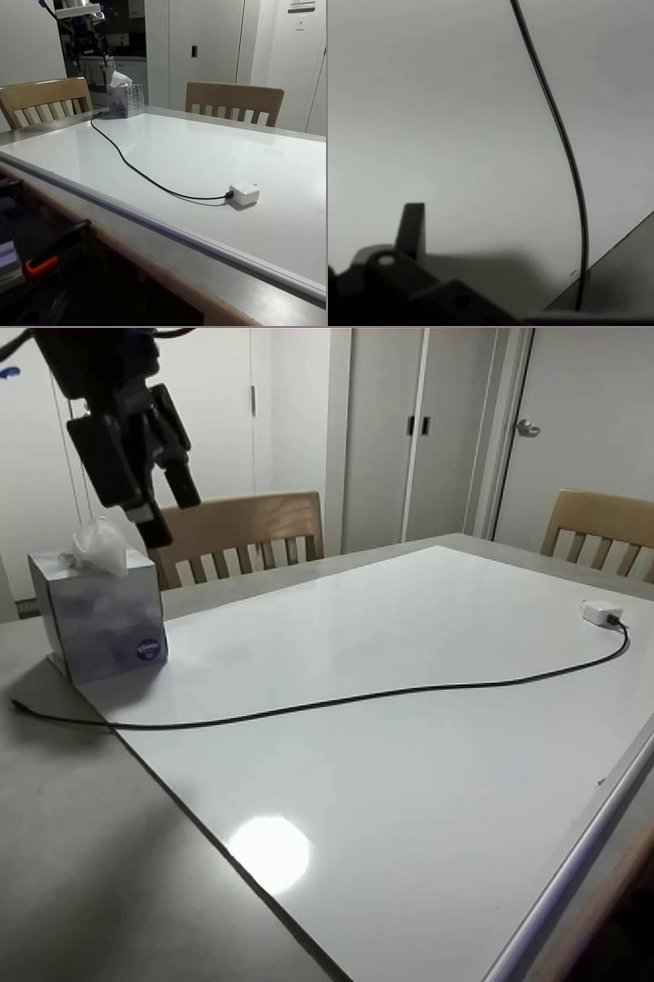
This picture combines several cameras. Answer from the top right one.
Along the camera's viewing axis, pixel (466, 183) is 0.378m out.
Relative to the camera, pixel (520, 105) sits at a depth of 0.370m.
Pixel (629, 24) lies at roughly 0.358m from the camera.
